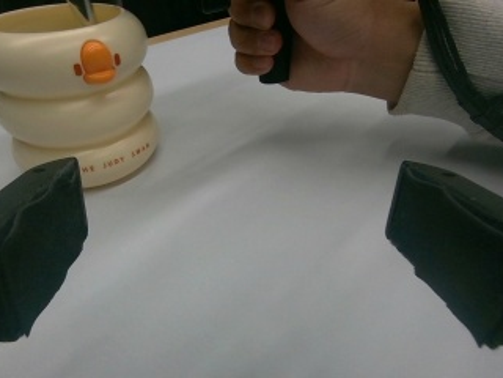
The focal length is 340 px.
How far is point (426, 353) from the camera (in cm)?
14.1
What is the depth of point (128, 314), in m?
0.158
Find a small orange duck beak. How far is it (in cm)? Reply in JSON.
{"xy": [98, 60], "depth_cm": 18.1}
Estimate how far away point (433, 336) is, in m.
0.147
